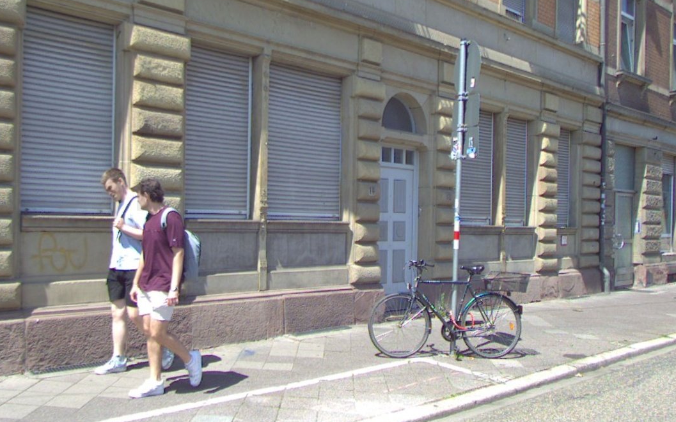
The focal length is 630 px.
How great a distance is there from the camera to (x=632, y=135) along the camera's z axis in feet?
50.8

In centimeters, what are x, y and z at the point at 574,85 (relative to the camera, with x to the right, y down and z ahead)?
(465, -240, 1311)

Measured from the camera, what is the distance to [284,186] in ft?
27.3

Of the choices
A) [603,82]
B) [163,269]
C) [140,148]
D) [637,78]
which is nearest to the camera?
[163,269]

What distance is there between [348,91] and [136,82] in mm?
3304

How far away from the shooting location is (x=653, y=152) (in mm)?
16436

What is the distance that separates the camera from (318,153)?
8715 mm

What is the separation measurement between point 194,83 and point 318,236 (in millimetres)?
2568

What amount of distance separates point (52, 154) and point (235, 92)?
94.6 inches

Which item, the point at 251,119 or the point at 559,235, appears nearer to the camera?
the point at 251,119

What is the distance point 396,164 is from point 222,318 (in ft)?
13.3

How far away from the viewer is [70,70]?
6278mm

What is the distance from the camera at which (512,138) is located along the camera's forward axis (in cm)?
1232

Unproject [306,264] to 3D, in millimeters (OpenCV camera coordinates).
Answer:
(-431, 677, 8308)

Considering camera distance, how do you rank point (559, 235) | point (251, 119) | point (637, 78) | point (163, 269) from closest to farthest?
point (163, 269), point (251, 119), point (559, 235), point (637, 78)

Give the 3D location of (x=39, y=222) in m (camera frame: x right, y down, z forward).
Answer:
(-2.84, 0.10, 5.82)

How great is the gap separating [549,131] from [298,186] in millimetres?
6354

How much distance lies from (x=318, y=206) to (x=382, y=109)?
1724mm

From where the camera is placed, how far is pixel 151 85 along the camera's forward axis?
21.5 feet

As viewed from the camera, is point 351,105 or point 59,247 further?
point 351,105

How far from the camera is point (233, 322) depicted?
727 cm

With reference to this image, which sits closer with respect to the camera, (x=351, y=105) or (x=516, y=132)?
(x=351, y=105)

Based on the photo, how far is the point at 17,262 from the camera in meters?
5.70
